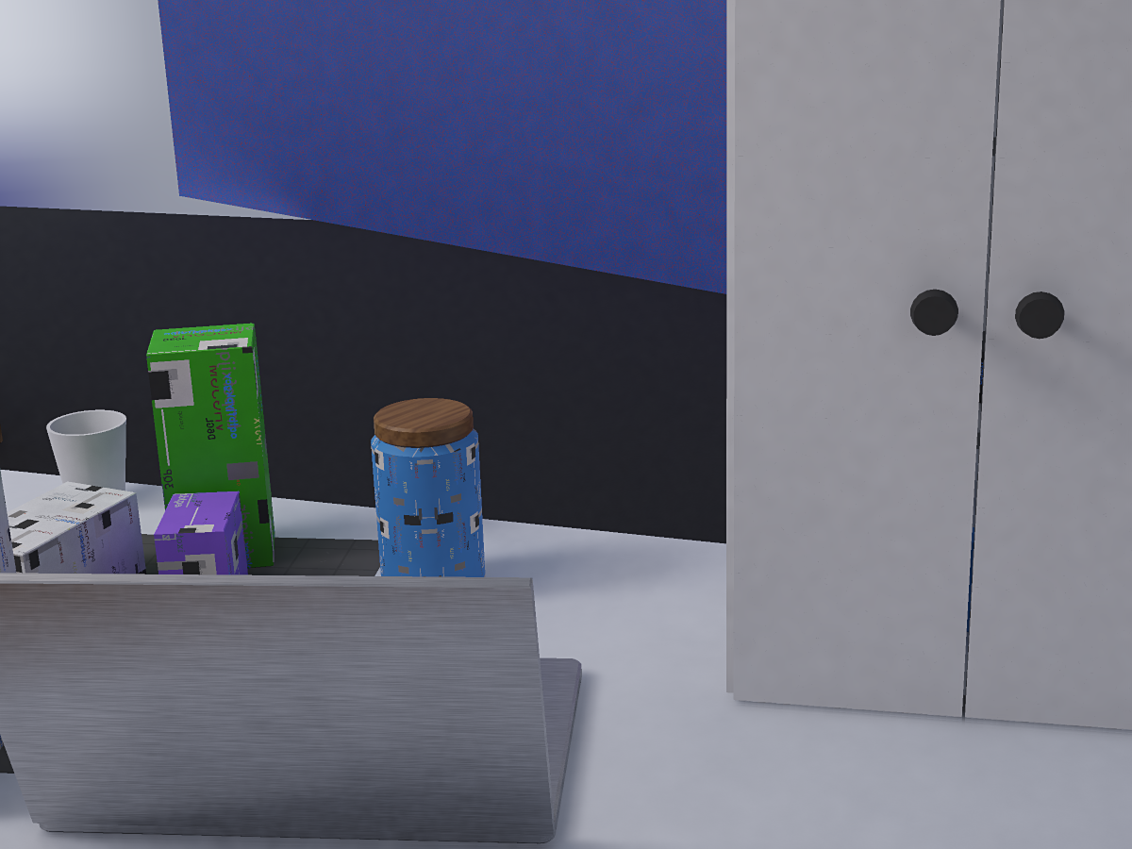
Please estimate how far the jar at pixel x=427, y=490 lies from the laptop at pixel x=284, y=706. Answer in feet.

1.1

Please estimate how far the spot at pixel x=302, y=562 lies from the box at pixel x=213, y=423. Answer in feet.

0.5

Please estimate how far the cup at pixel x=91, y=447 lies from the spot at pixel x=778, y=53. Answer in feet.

2.5

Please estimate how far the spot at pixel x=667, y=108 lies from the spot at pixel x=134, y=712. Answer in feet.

13.9

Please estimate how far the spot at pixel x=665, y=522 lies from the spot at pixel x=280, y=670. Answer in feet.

8.2

